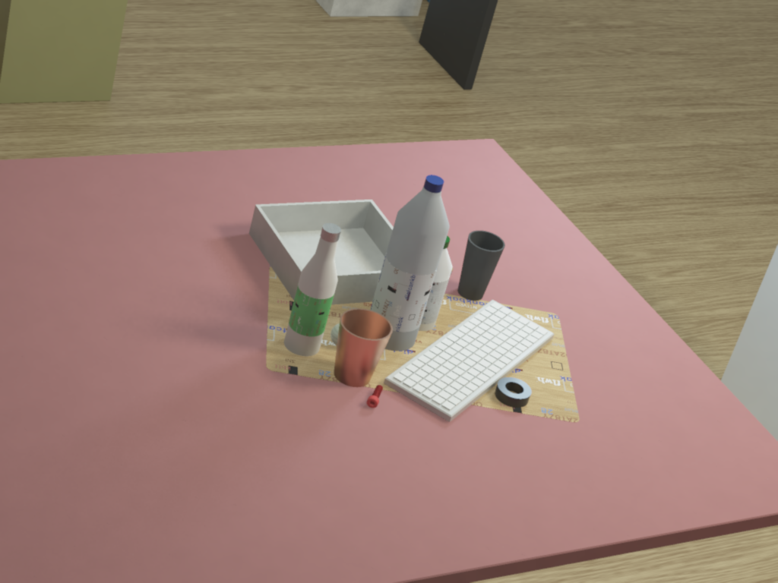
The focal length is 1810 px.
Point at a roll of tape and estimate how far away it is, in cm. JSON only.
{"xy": [512, 397], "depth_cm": 296.8}
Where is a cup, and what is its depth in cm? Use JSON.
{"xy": [479, 263], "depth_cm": 317.1}
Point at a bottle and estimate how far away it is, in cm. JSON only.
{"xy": [412, 263], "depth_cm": 293.9}
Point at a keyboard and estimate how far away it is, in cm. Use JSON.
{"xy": [469, 360], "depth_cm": 303.2}
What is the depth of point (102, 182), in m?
3.259
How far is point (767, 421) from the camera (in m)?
4.334
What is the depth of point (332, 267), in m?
2.886
